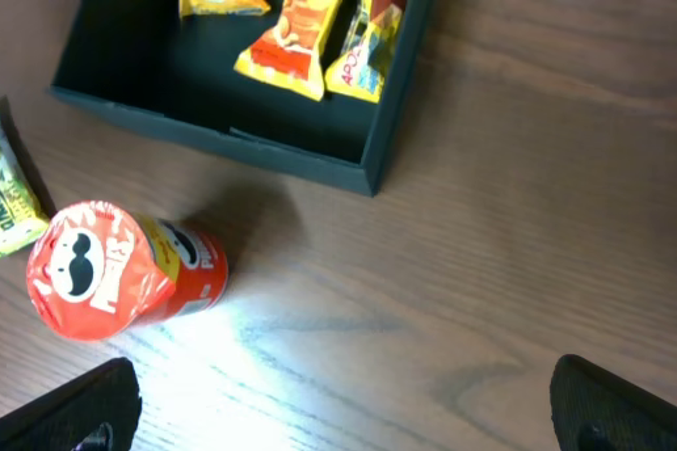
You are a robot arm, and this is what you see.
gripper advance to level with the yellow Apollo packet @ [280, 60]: 0.238 m
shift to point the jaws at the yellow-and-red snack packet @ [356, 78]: 0.010 m right, 0.049 m up
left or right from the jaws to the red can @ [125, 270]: Left
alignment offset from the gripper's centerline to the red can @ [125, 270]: 0.108 m left, 0.034 m down
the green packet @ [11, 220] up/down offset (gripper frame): 0.050 m down
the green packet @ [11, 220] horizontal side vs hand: Left
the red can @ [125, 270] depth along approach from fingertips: 0.114 m
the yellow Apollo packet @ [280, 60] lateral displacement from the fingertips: 0.041 m left
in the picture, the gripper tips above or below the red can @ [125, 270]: Below
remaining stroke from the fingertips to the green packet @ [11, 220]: 0.216 m
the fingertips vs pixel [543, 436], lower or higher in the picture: Higher
